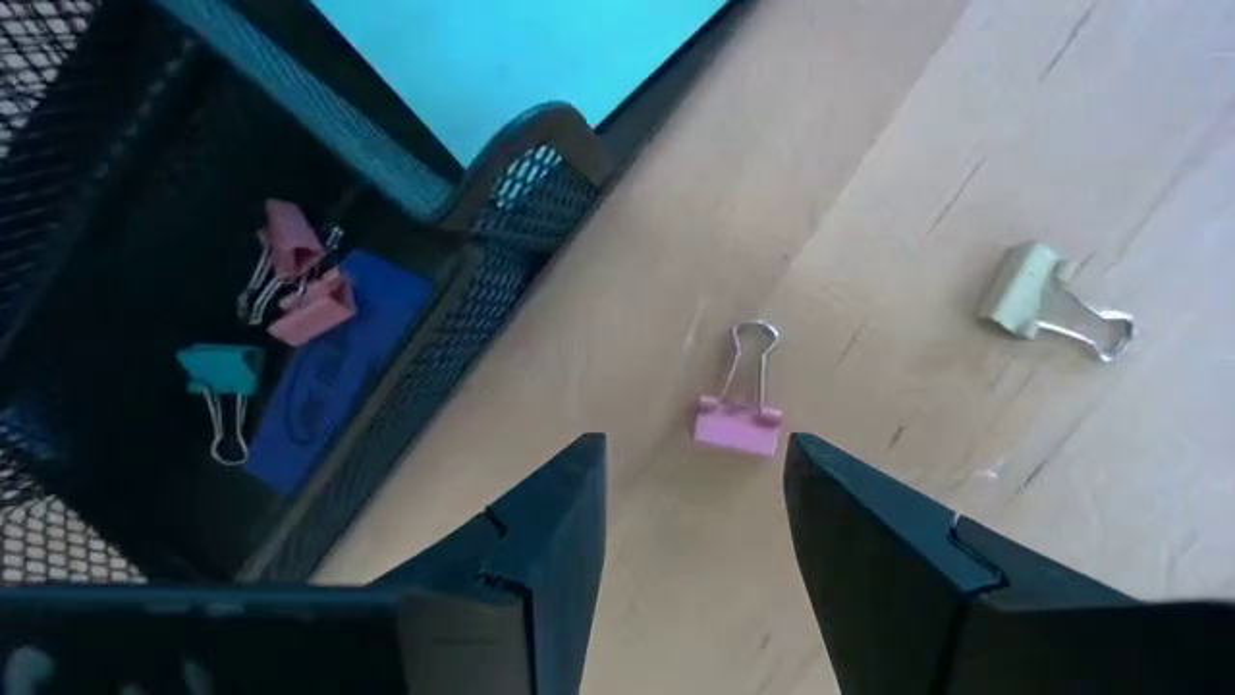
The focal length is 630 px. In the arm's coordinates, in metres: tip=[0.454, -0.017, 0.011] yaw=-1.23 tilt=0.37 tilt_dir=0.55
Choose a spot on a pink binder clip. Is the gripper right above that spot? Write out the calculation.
Pink binder clip: pixel (740, 417)
Going straight down, the gripper lands at: (680, 451)
Gap right in the image: about 0.012 m
Gap up in the image: about 0.006 m
Image right, in the arm's axes = (cos(yaw), sin(yaw)) = (cos(-1.23), sin(-1.23)) = (0.334, -0.942)
Image up, in the arm's axes = (-sin(yaw), cos(yaw)) = (0.942, 0.334)
Move = gap right * image right + gap up * image up = 0.012 * (0.334, -0.942) + 0.006 * (0.942, 0.334) = (0.010, -0.009) m
New position = tip + move = (0.454, -0.017) + (0.010, -0.009) = (0.464, -0.026) m
Distance to move = sqrt(0.010^2 + (-0.009)^2) = 0.013 m
Lined up (within 0.02 m)? 0.013 < 0.02, so yes
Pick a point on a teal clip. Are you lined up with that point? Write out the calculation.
Teal clip: pixel (219, 377)
Going straight down, the gripper lands at: (680, 451)
Gap right in the image: about -0.093 m
Gap up in the image: about 0.015 m
Image right, in the arm's axes = (cos(yaw), sin(yaw)) = (cos(-1.23), sin(-1.23)) = (0.334, -0.942)
Image up, in the arm's axes = (-sin(yaw), cos(yaw)) = (0.942, 0.334)
Move = gap right * image right + gap up * image up = -0.093 * (0.334, -0.942) + 0.015 * (0.942, 0.334) = (-0.017, 0.093) m
New position = tip + move = (0.454, -0.017) + (-0.017, 0.093) = (0.437, 0.076) m
Distance to move = sqrt((-0.017)^2 + 0.093^2) = 0.095 m
Lined up (within 0.02 m)? 0.095 >= 0.02, so no
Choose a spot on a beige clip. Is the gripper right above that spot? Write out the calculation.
Beige clip: pixel (1044, 305)
Going straight down, the gripper lands at: (680, 451)
Gap right in the image: about 0.068 m
Gap up in the image: about 0.028 m
Image right, in the arm's axes = (cos(yaw), sin(yaw)) = (cos(-1.23), sin(-1.23)) = (0.334, -0.942)
Image up, in the arm's axes = (-sin(yaw), cos(yaw)) = (0.942, 0.334)
Move = gap right * image right + gap up * image up = 0.068 * (0.334, -0.942) + 0.028 * (0.942, 0.334) = (0.049, -0.055) m
New position = tip + move = (0.454, -0.017) + (0.049, -0.055) = (0.503, -0.072) m
Distance to move = sqrt(0.049^2 + (-0.055)^2) = 0.074 m
Lined up (within 0.02 m)? 0.074 >= 0.02, so no
